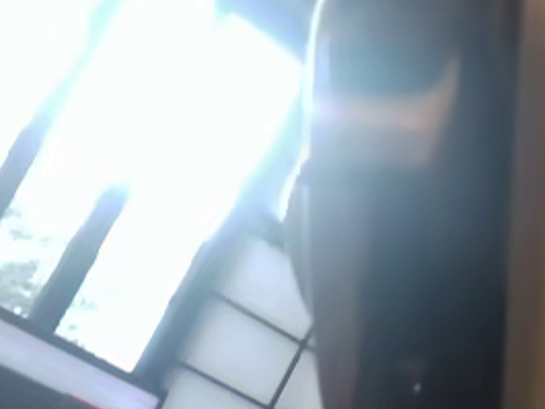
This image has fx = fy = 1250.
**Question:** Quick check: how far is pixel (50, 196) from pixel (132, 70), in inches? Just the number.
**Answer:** 17.1

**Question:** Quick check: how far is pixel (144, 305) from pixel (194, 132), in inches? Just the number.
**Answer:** 21.4

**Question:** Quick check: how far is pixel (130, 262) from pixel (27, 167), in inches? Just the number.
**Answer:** 17.3

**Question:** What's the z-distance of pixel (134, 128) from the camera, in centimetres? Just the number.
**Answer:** 369.1

